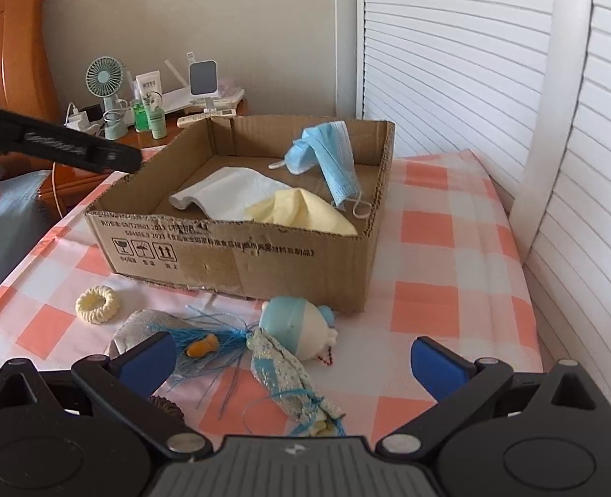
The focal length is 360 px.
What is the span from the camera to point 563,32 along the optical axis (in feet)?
0.776

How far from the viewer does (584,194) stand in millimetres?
271

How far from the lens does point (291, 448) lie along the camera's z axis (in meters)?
0.055

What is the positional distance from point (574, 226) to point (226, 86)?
83.1 centimetres

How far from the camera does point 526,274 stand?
1.247 ft

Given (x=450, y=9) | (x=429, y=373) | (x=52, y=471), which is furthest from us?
(x=450, y=9)

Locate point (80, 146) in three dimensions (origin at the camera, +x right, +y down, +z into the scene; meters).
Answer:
(-0.128, -0.059, 0.175)

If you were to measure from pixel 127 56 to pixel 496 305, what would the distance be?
3.483ft

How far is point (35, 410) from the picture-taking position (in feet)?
0.175

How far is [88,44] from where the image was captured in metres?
0.789

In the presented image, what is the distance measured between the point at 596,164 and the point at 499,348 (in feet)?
0.631

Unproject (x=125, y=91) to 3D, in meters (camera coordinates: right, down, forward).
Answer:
(-0.490, -0.433, 0.847)

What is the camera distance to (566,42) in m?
0.239

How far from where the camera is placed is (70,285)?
0.331 m

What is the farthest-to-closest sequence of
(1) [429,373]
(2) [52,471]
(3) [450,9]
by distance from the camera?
(3) [450,9]
(1) [429,373]
(2) [52,471]

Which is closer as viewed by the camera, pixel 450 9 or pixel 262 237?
pixel 262 237

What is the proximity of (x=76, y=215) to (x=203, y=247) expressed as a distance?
0.902 ft

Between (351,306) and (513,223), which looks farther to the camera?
(513,223)

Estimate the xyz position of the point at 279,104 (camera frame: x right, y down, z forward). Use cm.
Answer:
(-7.8, -43.5, 104.6)

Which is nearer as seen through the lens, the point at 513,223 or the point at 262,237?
the point at 262,237

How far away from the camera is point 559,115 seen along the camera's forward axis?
0.280 m

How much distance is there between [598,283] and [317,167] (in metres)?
0.353

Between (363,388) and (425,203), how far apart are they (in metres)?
0.244
